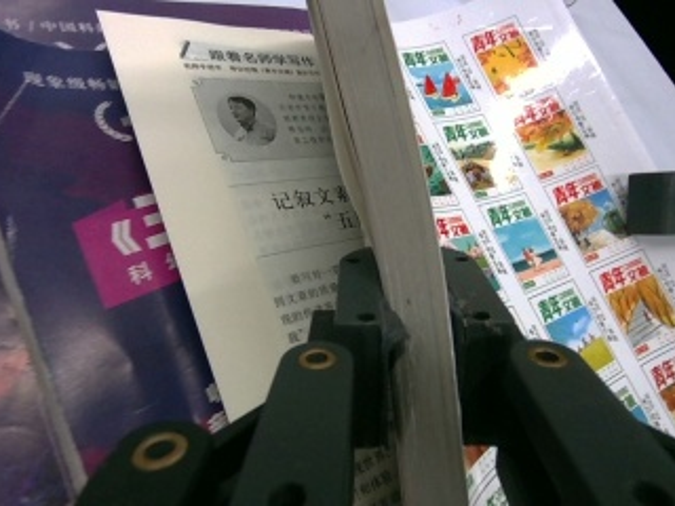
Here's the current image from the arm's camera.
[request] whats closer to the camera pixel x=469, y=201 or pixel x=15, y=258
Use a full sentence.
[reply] Of the two, pixel x=469, y=201 and pixel x=15, y=258, the one nearest the camera is pixel x=15, y=258.
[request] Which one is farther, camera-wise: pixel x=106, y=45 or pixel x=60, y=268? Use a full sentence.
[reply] Comparing pixel x=60, y=268 and pixel x=106, y=45, the more distant object is pixel x=106, y=45.
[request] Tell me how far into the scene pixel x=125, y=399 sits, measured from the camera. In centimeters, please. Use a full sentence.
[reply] Pixel x=125, y=399 lies at roughly 10.4 cm from the camera.
